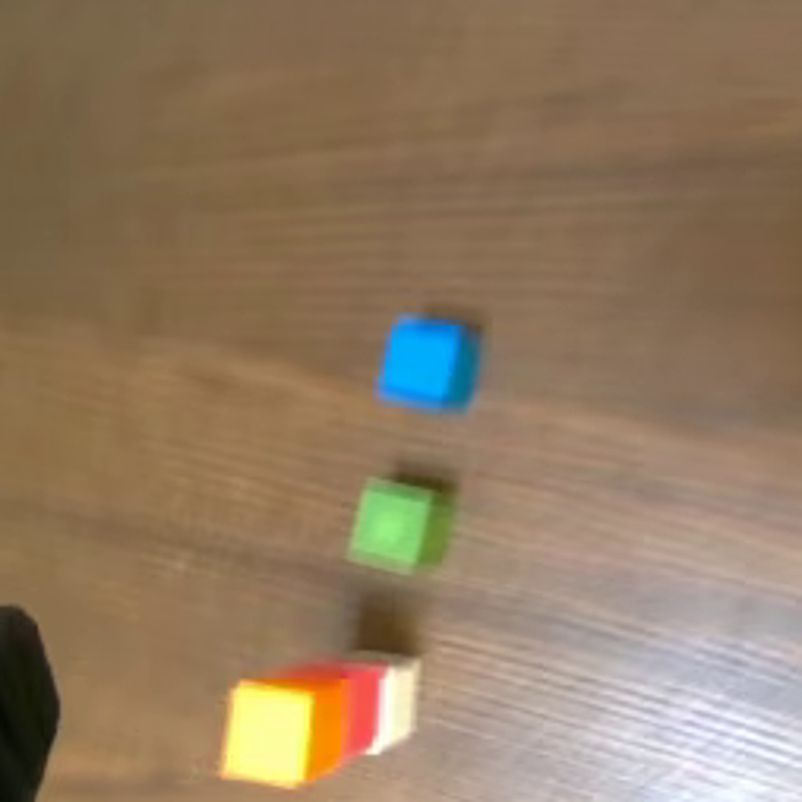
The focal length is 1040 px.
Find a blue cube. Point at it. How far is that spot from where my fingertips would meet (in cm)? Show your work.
Where the fingertips would meet: at (541, 666), depth ~ 9.9 cm
Blue cube: at (430, 361), depth ~ 37.3 cm
Ahead = object depth - fingertip depth = 37.3 - 9.9 = 27.4 cm
Right of the fingertips ~ -3.9 cm
Down from the fingertips ~ -2.6 cm
Total distance = sqrt(ahead**2 + right**2 + down**2) = sqrt(27.4**2 + (-3.9)**2 + (-2.6)**2) = 27.8 cm
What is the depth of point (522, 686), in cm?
36.5
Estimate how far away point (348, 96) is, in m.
0.431
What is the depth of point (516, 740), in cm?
36.2
